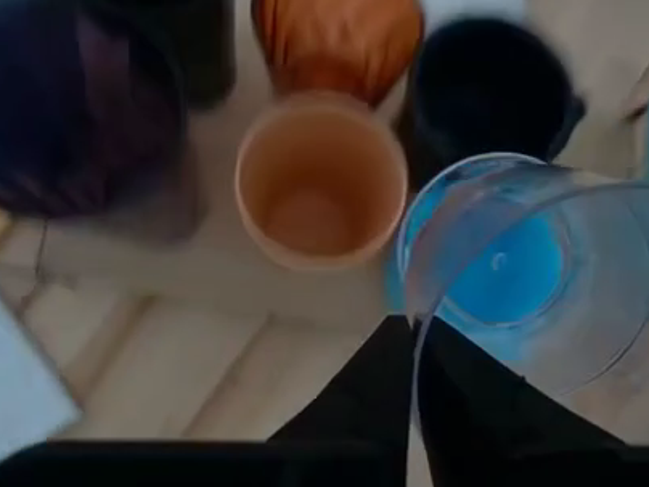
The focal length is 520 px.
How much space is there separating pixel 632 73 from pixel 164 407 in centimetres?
48.2

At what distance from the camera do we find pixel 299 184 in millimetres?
321

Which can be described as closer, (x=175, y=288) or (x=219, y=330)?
(x=175, y=288)

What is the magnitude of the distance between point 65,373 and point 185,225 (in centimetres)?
13.7

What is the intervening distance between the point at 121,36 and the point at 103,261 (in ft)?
0.549

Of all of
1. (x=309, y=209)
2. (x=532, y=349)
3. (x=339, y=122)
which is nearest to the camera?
(x=532, y=349)

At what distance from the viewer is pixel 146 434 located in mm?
375

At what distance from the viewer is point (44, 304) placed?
385mm

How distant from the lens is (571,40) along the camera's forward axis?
450mm

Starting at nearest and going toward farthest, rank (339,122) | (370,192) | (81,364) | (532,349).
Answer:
(532,349)
(339,122)
(370,192)
(81,364)

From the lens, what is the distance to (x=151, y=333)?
0.386 meters

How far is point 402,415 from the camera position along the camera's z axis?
0.065 meters

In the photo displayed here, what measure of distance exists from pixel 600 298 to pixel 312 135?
161mm

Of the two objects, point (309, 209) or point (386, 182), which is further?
point (309, 209)

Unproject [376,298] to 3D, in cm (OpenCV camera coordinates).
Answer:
(3.7, 3.8, 35.8)

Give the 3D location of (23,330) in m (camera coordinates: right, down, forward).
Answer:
(-0.208, 0.060, 0.377)

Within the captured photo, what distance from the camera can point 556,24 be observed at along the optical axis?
1.481 ft

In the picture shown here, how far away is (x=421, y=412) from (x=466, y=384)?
2.4 centimetres

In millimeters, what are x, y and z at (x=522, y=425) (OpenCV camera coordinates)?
(24, 22, 60)

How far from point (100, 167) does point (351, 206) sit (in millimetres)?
147

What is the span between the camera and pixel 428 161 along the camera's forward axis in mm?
303

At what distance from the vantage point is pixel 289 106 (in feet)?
0.780

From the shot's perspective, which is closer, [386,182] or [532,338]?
[532,338]
